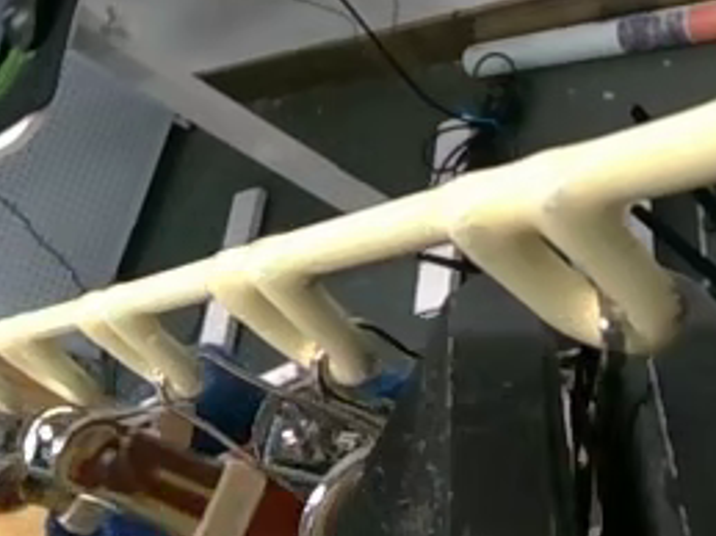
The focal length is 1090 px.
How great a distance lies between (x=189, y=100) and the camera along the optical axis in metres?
1.213

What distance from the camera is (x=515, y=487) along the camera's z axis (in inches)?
2.58

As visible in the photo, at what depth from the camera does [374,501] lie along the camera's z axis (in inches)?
2.72

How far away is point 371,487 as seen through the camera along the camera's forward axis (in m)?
0.070

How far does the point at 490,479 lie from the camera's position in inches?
2.61

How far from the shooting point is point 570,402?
0.079 m

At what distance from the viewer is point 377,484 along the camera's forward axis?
0.070 m

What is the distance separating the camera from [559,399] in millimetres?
71

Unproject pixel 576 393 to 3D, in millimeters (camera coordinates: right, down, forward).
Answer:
(16, 9, 79)

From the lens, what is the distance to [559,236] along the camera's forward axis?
0.245 ft
